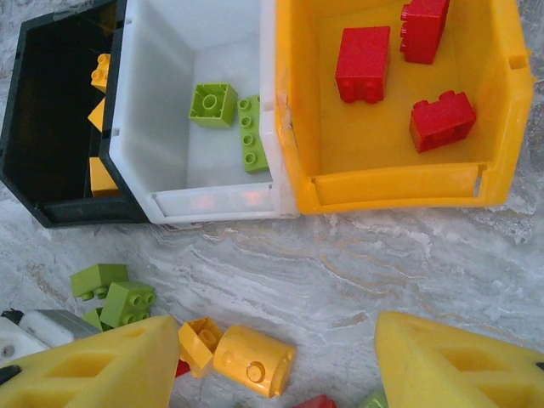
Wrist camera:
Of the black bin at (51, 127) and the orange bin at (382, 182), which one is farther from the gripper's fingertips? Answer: the black bin
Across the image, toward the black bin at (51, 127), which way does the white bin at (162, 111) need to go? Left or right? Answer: left
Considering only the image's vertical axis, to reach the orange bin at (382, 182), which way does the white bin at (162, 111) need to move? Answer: down
